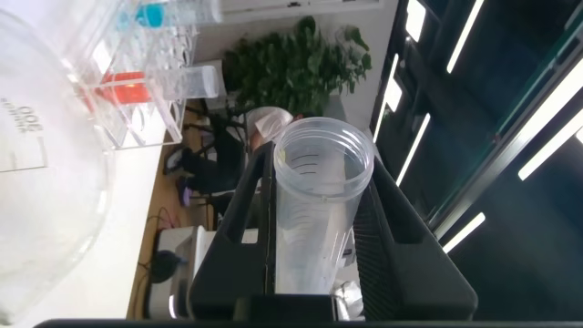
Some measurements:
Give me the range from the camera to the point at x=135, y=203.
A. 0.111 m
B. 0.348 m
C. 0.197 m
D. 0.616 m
B
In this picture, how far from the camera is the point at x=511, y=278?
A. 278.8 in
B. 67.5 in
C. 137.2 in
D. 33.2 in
C
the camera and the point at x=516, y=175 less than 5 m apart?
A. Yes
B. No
A
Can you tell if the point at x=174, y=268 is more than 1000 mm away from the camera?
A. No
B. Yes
B
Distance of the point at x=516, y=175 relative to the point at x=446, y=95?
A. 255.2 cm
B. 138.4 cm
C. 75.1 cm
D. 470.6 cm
B
